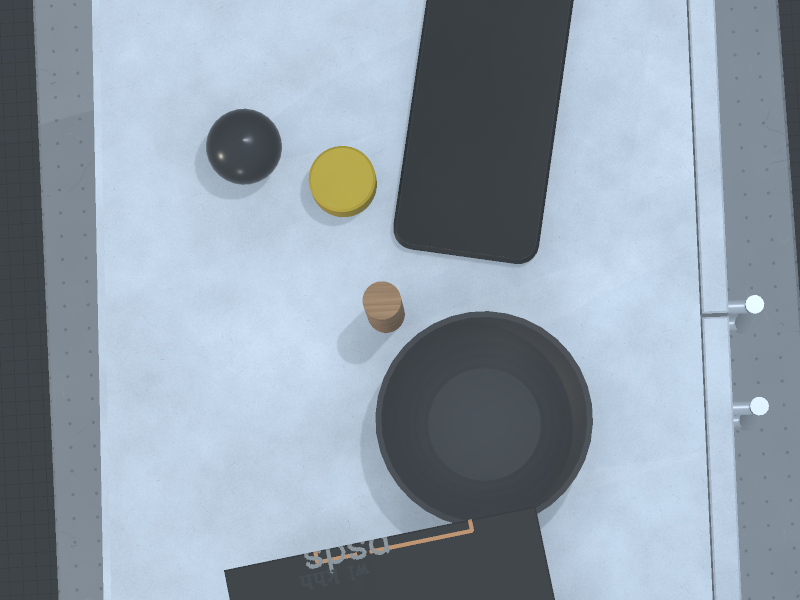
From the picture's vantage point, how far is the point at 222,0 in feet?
5.708

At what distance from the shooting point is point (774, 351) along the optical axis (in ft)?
7.283

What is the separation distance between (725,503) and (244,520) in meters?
0.251

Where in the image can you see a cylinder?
[342, 181]

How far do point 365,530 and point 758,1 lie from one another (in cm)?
69.2

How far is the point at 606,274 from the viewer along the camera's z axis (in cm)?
171.4

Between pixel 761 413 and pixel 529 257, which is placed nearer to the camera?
pixel 529 257

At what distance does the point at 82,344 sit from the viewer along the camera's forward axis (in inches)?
88.04

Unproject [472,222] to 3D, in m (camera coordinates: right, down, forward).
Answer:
(0.038, -0.041, 1.712)

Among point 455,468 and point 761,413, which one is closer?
point 455,468

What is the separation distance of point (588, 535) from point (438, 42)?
271 mm

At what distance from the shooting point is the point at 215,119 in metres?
1.732

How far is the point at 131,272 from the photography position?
1723 millimetres

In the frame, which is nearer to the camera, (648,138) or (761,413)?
(648,138)

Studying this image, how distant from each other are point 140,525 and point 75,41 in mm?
638

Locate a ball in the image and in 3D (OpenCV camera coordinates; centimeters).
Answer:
(244, 146), at (-8.0, -7.9, 168.9)

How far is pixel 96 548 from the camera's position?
2218 mm

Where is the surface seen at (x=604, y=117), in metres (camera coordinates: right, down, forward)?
(0.108, -0.096, 1.725)

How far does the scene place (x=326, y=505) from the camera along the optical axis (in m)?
1.704
